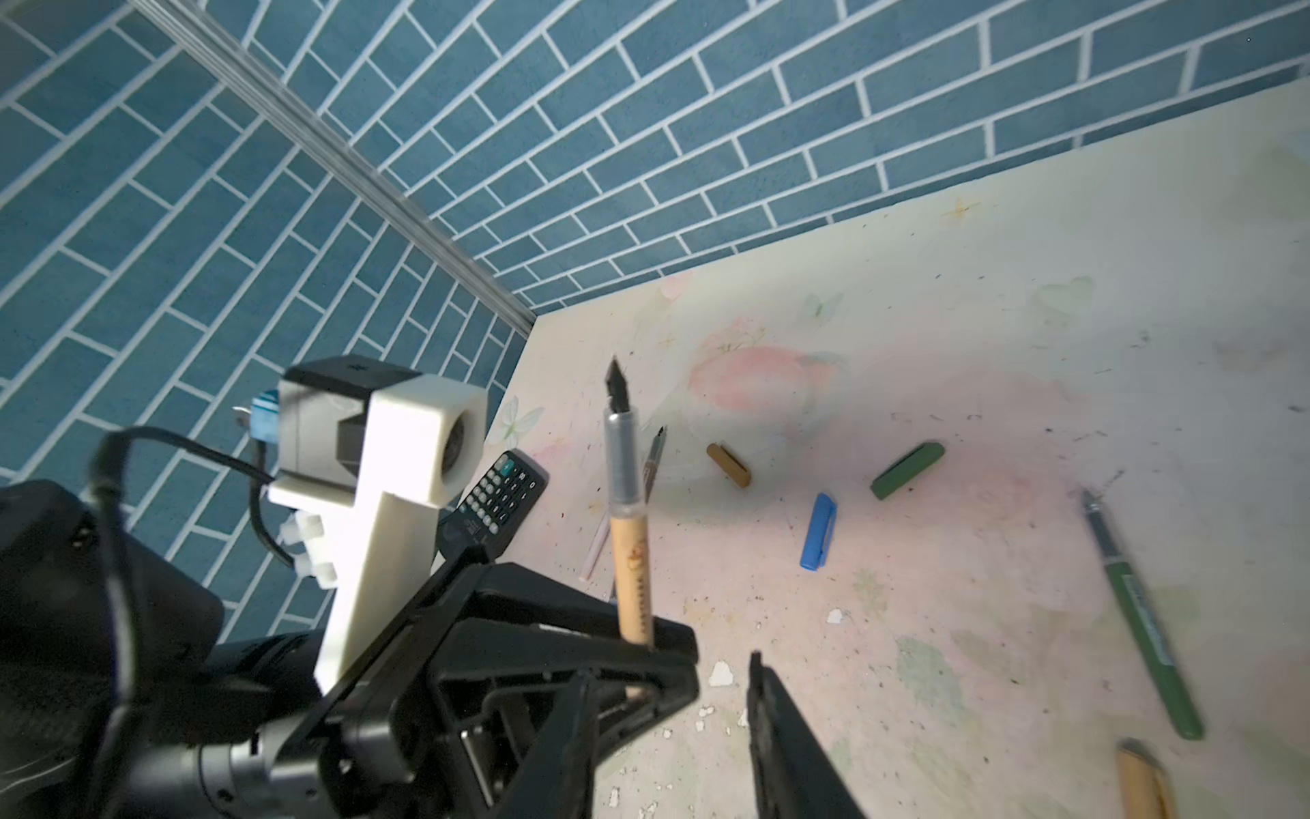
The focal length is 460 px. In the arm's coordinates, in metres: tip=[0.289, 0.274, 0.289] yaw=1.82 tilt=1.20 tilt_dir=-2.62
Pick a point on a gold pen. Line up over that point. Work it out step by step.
Gold pen: at (632, 567)
Going straight down, the gripper lands at: (918, 763)
Gap right in the image ≈ -0.020 m
Gap up in the image ≈ 0.034 m
Image right, in the arm's axes = (cos(yaw), sin(yaw)) = (cos(1.82), sin(1.82)) = (-0.247, 0.969)
Image up, in the arm's axes = (-sin(yaw), cos(yaw)) = (-0.969, -0.247)
Move = gap right * image right + gap up * image up = -0.020 * (-0.247, 0.969) + 0.034 * (-0.969, -0.247) = (-0.028, -0.028) m
Goal = tip + move = (0.289, 0.274) + (-0.028, -0.028) = (0.261, 0.246) m
Length of the move = sqrt((-0.028)^2 + (-0.028)^2) = 0.040 m
Already lined up (within 0.02 m)? 0.040 >= 0.02, so no
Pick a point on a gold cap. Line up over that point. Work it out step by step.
Gold cap: at (729, 465)
Going straight down, the gripper lands at: (918, 763)
Gap right in the image ≈ -0.095 m
Gap up in the image ≈ 0.223 m
Image right, in the arm's axes = (cos(yaw), sin(yaw)) = (cos(1.82), sin(1.82)) = (-0.247, 0.969)
Image up, in the arm's axes = (-sin(yaw), cos(yaw)) = (-0.969, -0.247)
Move = gap right * image right + gap up * image up = -0.095 * (-0.247, 0.969) + 0.223 * (-0.969, -0.247) = (-0.193, -0.147) m
Goal = tip + move = (0.289, 0.274) + (-0.193, -0.147) = (0.096, 0.127) m
Length of the move = sqrt((-0.193)^2 + (-0.147)^2) = 0.243 m
Already lined up (within 0.02 m)? 0.243 >= 0.02, so no
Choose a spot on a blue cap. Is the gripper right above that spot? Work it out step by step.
Blue cap: at (819, 531)
Going straight down, the gripper lands at: (918, 763)
Gap right in the image ≈ -0.026 m
Gap up in the image ≈ 0.143 m
Image right, in the arm's axes = (cos(yaw), sin(yaw)) = (cos(1.82), sin(1.82)) = (-0.247, 0.969)
Image up, in the arm's axes = (-sin(yaw), cos(yaw)) = (-0.969, -0.247)
Move = gap right * image right + gap up * image up = -0.026 * (-0.247, 0.969) + 0.143 * (-0.969, -0.247) = (-0.132, -0.061) m
Goal = tip + move = (0.289, 0.274) + (-0.132, -0.061) = (0.157, 0.213) m
Length of the move = sqrt((-0.132)^2 + (-0.061)^2) = 0.145 m
Lined up (within 0.02 m)? 0.145 >= 0.02, so no
